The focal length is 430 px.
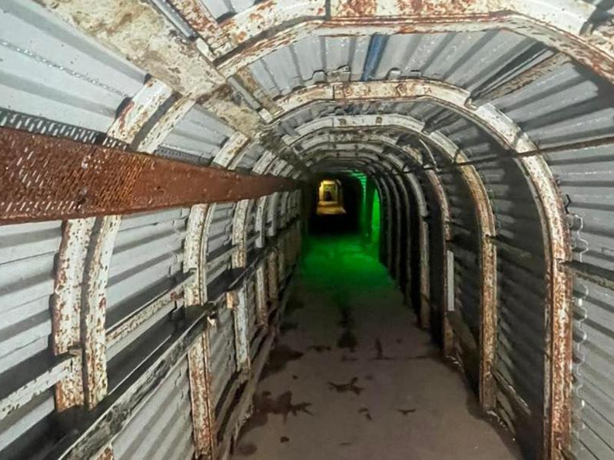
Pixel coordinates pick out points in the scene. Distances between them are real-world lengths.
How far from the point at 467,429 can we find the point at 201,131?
480cm

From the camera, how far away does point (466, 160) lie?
4986 millimetres

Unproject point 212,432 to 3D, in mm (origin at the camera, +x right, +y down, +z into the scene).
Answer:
(-946, 2044, 4391)

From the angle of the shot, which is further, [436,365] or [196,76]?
[436,365]

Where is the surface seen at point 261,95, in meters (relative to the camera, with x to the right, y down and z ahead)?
(-0.33, -0.99, 3.19)

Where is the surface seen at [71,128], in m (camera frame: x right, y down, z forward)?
(-1.07, -0.46, 2.01)

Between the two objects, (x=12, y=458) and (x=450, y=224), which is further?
(x=450, y=224)

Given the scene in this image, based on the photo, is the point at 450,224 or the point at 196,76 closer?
the point at 196,76

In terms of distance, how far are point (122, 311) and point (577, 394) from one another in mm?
3830

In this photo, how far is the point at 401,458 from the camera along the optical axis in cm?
497

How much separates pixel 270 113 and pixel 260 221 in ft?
15.0

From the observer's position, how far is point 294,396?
21.0 ft

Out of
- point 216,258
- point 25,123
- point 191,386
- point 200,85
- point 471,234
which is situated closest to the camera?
point 25,123

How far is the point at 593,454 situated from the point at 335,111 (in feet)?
13.7

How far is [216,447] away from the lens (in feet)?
14.9

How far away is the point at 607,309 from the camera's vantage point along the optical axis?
3294mm

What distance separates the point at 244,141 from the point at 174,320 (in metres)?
1.74

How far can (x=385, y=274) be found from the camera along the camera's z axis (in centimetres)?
1306

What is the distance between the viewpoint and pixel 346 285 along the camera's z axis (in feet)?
40.2

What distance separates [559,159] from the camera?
3.37m

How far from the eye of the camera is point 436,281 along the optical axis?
803cm

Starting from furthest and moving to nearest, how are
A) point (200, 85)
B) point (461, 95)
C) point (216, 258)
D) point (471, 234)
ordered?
1. point (471, 234)
2. point (216, 258)
3. point (461, 95)
4. point (200, 85)

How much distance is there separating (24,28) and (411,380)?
21.4 ft
